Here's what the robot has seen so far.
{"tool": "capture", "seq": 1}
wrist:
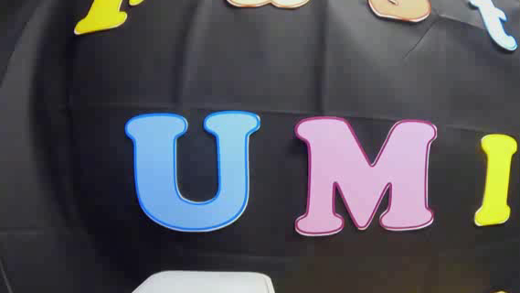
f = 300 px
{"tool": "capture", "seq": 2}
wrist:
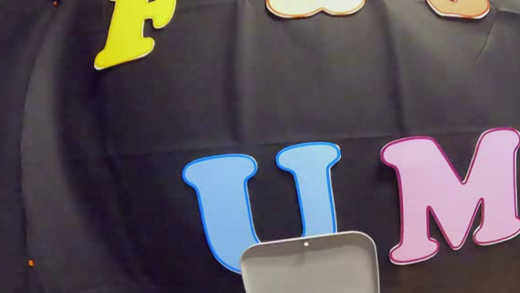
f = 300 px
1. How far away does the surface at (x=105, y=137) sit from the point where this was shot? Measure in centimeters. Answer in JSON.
{"value_cm": 65.6}
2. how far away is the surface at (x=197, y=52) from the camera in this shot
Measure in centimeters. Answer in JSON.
{"value_cm": 65.3}
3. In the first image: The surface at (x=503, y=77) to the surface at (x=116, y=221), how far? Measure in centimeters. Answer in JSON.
{"value_cm": 121.5}
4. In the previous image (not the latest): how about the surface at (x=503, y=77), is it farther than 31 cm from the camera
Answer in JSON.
{"value": true}
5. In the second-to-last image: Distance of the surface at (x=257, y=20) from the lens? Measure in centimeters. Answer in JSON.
{"value_cm": 72.1}
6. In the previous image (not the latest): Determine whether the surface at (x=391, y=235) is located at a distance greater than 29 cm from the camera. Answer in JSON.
{"value": true}
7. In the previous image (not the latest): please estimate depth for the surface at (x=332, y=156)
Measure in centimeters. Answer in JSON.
{"value_cm": 66.3}
